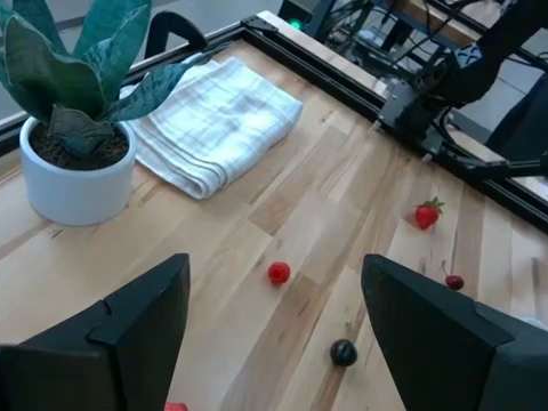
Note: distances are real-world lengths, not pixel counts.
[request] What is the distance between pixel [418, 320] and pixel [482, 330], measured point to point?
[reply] 1.6 cm
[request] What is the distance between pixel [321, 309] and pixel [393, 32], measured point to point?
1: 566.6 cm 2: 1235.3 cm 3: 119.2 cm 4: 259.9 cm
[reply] 4: 259.9 cm
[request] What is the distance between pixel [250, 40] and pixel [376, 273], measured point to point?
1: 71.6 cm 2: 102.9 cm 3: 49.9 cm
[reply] 1: 71.6 cm
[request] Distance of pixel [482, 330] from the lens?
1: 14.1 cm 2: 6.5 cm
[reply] 2: 6.5 cm
